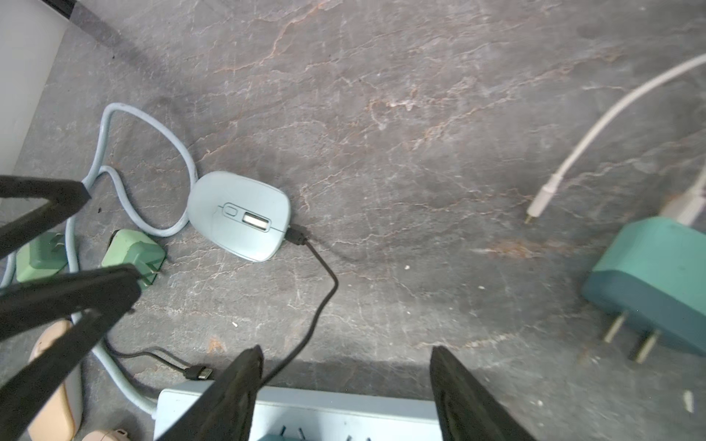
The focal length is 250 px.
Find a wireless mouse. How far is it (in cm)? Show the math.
Pixel: (239, 210)
Endpoints: (223, 248), (251, 179)
Span in pixels = √((251 - 223)² + (248 - 179)²) = 74 px
True span ≈ 5.5 cm
Depth = focal length · true span / span in pixels = 250 · 5.5 / 74 = 18.6 cm
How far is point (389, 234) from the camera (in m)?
0.182
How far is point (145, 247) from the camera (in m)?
0.234
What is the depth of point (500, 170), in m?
0.166
